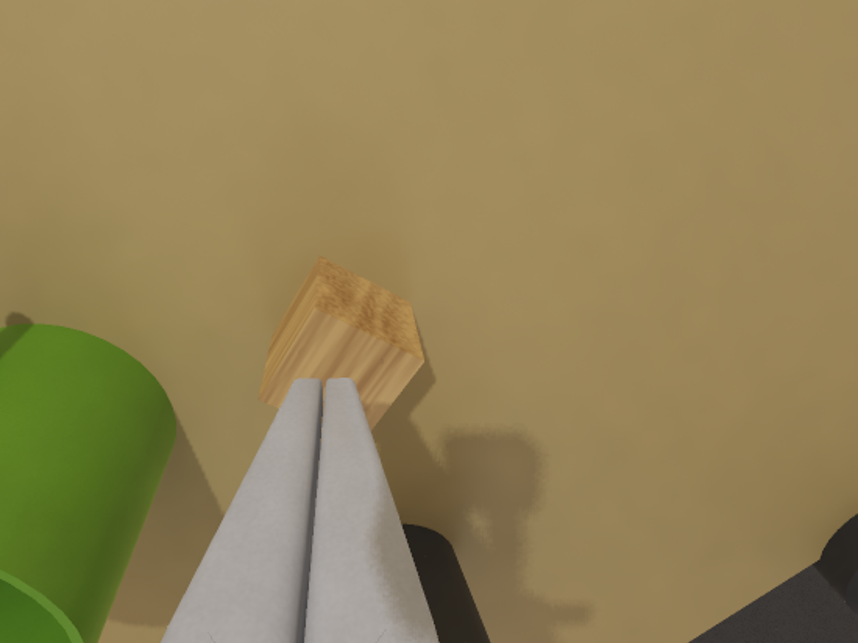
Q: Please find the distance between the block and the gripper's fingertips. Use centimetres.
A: The block is 4.2 cm away.
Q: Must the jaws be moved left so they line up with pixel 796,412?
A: No
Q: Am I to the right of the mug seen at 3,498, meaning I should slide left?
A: Yes
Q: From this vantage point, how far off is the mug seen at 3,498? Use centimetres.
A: Roughly 13.3 cm from the viewpoint.
